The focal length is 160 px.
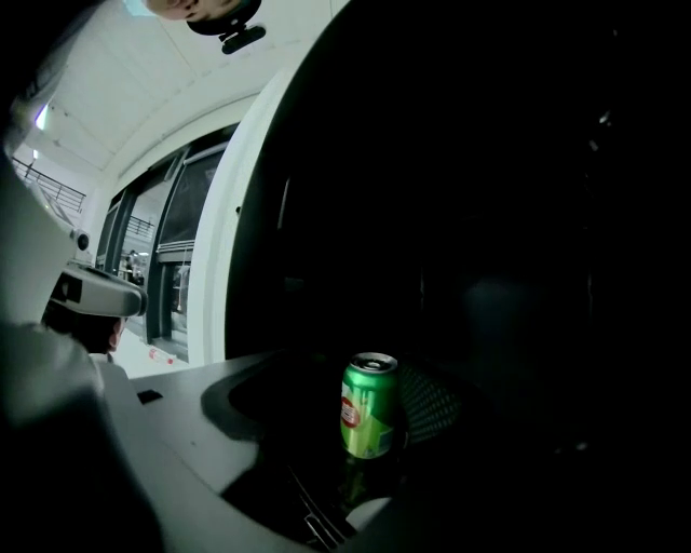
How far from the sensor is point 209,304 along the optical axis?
42.3 centimetres

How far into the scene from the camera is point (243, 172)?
20.25 inches

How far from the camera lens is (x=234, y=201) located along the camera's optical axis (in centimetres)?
49.7

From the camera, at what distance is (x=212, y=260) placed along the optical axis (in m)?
0.45

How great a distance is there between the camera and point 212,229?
18.00 inches

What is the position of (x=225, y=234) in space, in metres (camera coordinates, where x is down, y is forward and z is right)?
(-0.127, 0.480, -0.419)

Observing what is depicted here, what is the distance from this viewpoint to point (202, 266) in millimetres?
440

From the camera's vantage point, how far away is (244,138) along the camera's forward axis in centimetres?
51.8

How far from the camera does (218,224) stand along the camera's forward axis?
1.536ft

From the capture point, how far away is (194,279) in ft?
1.42
